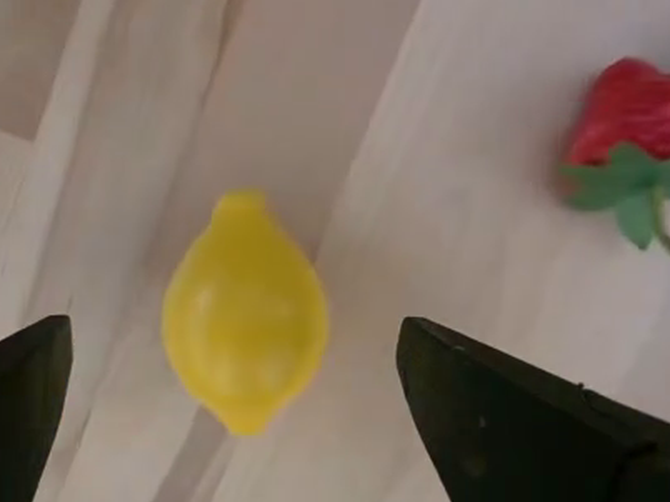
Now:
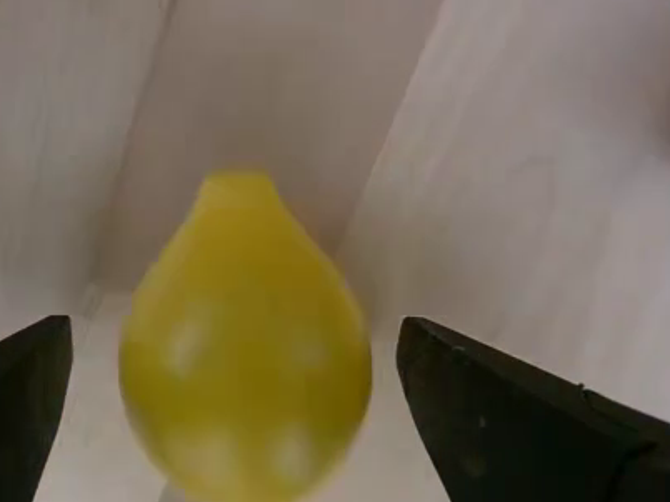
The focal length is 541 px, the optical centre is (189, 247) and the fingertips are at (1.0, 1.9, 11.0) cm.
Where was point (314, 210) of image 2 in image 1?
[299, 226]
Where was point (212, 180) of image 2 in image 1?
[227, 196]
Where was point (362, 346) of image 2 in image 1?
[323, 305]
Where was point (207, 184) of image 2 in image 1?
[224, 198]
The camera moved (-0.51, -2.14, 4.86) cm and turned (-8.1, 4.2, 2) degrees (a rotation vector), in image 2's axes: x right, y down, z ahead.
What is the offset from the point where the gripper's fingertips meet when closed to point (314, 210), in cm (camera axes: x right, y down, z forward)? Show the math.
In image 1: (299, 226)
Lens distortion: small
With the camera's turn undone = (299, 226) rotated by (8.1, -4.2, -2) degrees = (257, 146)
Shift in y = 146 - 210 = -64 px
Pixels from centre = 146 - 247 = -101 px
Depth = (focal length * move down - pixels from centre * move ahead) / shift = (541 * (-2.14) - (-101) * 4.86) / (-64) = (-1157.74 - (-490.86)) / (-64) = -666.88 / (-64) = 10.4 cm
Right of the camera = (x - centre x) * depth / focal length = (314 - 189) * 10.4 / 541 = 2.4 cm
Down from the camera = (y - centre y) * depth / focal length = (210 - 247) * 10.4 / 541 = -0.7 cm
From the fingertips = (right, down, depth) - fingertips = (2.4, -0.7, 10.4) - (1.0, 1.9, 11.0) = (1.4, -2.6, -0.6) cm
Would closing now pinch that exact spot? no
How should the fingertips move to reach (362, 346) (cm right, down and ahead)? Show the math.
In image 1: (323, 305)
Lens distortion: small
With the camera's turn undone = (323, 305) rotated by (8.1, -4.2, -2) degrees = (282, 224)
Shift in y = 224 - 346 = -122 px
Pixels from centre = 224 - 247 = -23 px
Depth = (focal length * move down - pixels from centre * move ahead) / shift = (541 * (-2.14) - (-23) * 4.86) / (-122) = (-1157.74 - (-111.78)) / (-122) = -1045.96 / (-122) = 8.6 cm
Right of the camera = (x - centre x) * depth / focal length = (362 - 189) * 8.6 / 541 = 2.8 cm
Down from the camera = (y - centre y) * depth / focal length = (346 - 247) * 8.6 / 541 = 1.6 cm
From the fingertips = (right, down, depth) - fingertips = (2.8, 1.6, 8.6) - (1.0, 1.9, 11.0) = (1.8, -0.3, -2.4) cm
Would closing now pinch that exact spot? maybe
